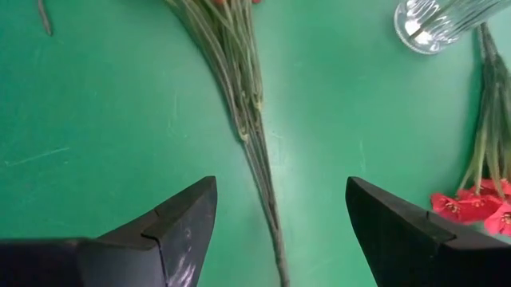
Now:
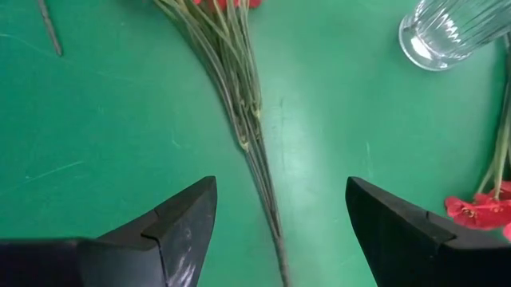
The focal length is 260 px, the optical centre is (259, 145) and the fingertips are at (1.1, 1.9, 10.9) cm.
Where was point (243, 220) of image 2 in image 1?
[240, 213]
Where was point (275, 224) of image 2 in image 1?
[273, 217]
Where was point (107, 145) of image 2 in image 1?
[99, 130]
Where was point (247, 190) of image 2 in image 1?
[245, 183]
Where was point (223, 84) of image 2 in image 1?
[224, 73]
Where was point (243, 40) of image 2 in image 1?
[246, 31]
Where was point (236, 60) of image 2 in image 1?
[239, 49]
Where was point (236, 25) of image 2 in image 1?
[240, 16]
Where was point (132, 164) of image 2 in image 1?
[125, 151]
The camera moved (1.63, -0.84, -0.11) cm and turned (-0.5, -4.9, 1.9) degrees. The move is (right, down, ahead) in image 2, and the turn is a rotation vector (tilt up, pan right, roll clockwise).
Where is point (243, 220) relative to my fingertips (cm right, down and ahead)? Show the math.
In image 1: (240, 213)
Lens distortion: small
Corrected for the turn = (240, 213) rotated by (0.5, 4.9, -1.9) degrees = (264, 211)
Shift in x = 264 - 243 = 21 px
Pixels from centre = 264 - 259 = 5 px
Depth = (focal length · move right - pixels from centre · move ahead) / shift = (260 · 1.63 - 5 · (-0.11)) / 21 = (423.8 - (-0.55)) / 21 = 424.35 / 21 = 20.2 cm
Right of the camera = (x - centre x) · depth / focal length = (243 - 259) · 20.2 / 260 = -1.2 cm
Down from the camera = (y - centre y) · depth / focal length = (220 - 145) · 20.2 / 260 = 5.8 cm
From the fingertips = (right, down, depth) - fingertips = (-1.2, 5.8, 20.2) - (1.1, 1.9, 10.9) = (-2.3, 3.9, 9.3) cm
If I closed now, would that point be between the fingertips? no
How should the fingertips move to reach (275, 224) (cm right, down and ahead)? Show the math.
In image 1: (273, 217)
Lens distortion: small
Corrected for the turn = (273, 217) rotated by (0.5, 4.9, -1.9) degrees = (298, 214)
Shift in x = 298 - 275 = 23 px
Pixels from centre = 298 - 259 = 39 px
Depth = (focal length · move right - pixels from centre · move ahead) / shift = (260 · 1.63 - 39 · (-0.11)) / 23 = (423.8 - (-4.29)) / 23 = 428.09 / 23 = 18.6 cm
Right of the camera = (x - centre x) · depth / focal length = (275 - 259) · 18.6 / 260 = 1.1 cm
Down from the camera = (y - centre y) · depth / focal length = (224 - 145) · 18.6 / 260 = 5.7 cm
From the fingertips = (right, down, depth) - fingertips = (1.1, 5.7, 18.6) - (1.1, 1.9, 10.9) = (0.0, 3.8, 7.7) cm
If I closed now, would that point be between the fingertips? no
